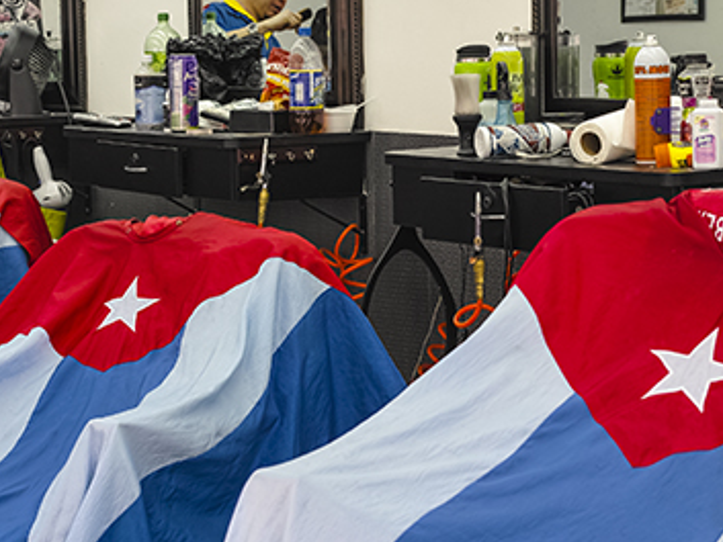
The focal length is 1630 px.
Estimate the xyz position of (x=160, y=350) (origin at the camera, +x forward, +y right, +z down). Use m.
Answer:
(2.87, -0.36, 0.14)

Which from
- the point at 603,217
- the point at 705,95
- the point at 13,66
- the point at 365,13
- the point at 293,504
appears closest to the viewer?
the point at 293,504

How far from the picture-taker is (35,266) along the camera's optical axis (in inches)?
124

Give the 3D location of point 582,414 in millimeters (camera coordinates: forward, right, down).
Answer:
(2302, 304, 198)

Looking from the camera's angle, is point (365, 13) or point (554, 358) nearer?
point (554, 358)

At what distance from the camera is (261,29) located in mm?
4724

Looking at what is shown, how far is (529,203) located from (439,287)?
2.59ft

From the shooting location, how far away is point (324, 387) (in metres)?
2.83

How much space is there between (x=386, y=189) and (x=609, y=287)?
6.78 feet

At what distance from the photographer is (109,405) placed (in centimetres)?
284

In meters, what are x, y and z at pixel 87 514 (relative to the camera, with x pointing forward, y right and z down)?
(2.39, -0.41, 0.36)

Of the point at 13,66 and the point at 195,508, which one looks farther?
the point at 13,66

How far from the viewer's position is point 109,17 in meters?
5.40

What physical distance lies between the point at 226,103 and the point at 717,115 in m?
1.87

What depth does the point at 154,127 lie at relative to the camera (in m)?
4.68

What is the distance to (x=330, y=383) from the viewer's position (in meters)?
2.84

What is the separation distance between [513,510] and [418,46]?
2.36 meters

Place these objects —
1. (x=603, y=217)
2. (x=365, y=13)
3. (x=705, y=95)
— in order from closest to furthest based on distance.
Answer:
1. (x=603, y=217)
2. (x=705, y=95)
3. (x=365, y=13)

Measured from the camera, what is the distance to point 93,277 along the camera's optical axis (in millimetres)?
3054

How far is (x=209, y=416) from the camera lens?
2.62 meters

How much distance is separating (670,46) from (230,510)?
1.64 metres

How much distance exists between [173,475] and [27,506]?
0.88 feet

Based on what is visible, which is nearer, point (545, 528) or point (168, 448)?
point (545, 528)
